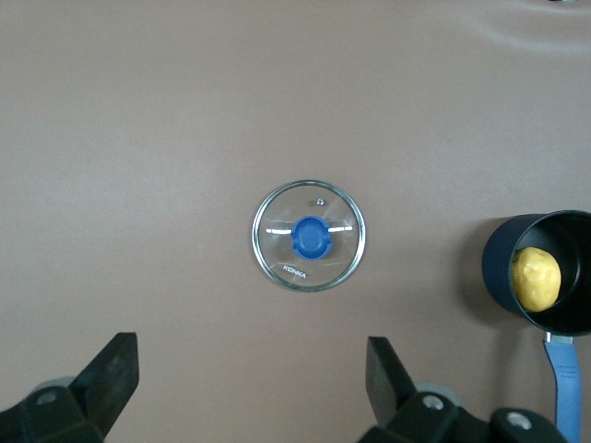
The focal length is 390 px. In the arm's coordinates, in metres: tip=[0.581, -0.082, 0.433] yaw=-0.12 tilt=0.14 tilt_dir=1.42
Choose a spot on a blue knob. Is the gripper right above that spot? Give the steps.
Blue knob: at (310, 231)
Where the gripper would land: (270, 265)
Error right in the image ≈ 0.058 m
Error up in the image ≈ 0.052 m
Image right, in the arm's axes = (cos(yaw), sin(yaw)) = (cos(-0.12), sin(-0.12)) = (0.993, -0.120)
Image up, in the arm's axes = (-sin(yaw), cos(yaw)) = (0.120, 0.993)
Move = error right × image right + error up × image up = 0.058 × (0.993, -0.120) + 0.052 × (0.120, 0.993) = (0.064, 0.045) m
Goal = tip + move = (0.581, -0.082) + (0.064, 0.045) = (0.645, -0.037) m
Length of the move = √(0.064² + 0.045²) = 0.078 m
Lined up (within 0.02 m)? 0.078 ≥ 0.02, so no
